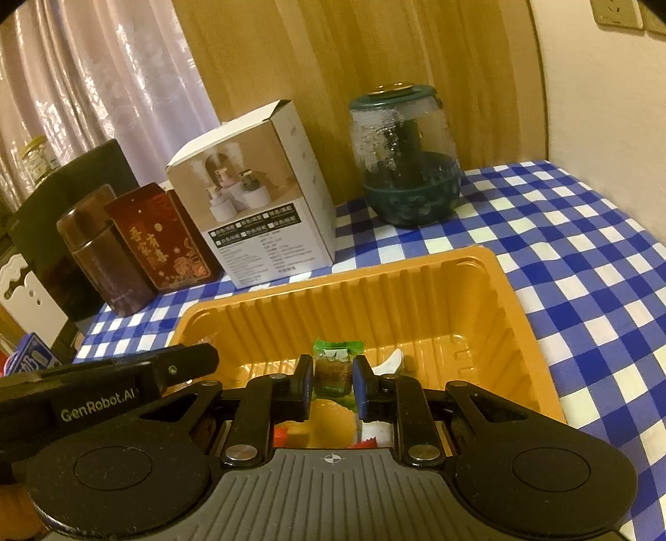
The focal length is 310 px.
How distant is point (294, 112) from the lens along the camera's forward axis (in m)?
0.34

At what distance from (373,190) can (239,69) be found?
0.25 m

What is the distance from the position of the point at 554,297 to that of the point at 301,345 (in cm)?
23.6

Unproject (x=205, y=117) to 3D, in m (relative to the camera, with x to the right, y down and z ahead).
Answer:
(-0.539, -0.720, 1.094)

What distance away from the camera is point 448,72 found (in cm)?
34.3

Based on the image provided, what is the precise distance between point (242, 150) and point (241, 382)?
222 mm

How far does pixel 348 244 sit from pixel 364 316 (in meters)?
0.16

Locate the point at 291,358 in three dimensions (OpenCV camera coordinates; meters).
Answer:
(-0.038, 0.064, 0.279)

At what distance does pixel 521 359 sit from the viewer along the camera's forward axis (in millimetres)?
143

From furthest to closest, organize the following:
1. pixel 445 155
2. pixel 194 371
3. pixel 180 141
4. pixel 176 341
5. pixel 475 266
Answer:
1. pixel 180 141
2. pixel 445 155
3. pixel 176 341
4. pixel 475 266
5. pixel 194 371

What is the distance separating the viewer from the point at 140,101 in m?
0.99

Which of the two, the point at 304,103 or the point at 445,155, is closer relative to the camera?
the point at 445,155

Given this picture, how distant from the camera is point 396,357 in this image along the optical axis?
22.6cm

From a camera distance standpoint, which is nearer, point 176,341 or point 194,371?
point 194,371

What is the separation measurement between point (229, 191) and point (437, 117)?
23.8cm

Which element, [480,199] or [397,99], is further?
[480,199]

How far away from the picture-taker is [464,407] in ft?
0.24

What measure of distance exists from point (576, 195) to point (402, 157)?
26.9 cm

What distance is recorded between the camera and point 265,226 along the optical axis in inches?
13.09

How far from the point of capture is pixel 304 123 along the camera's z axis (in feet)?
1.27

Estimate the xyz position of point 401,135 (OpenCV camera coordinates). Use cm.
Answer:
(7.2, -16.1, 29.4)

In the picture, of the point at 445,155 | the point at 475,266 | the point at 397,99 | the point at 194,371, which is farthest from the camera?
the point at 445,155

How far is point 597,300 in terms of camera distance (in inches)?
8.22
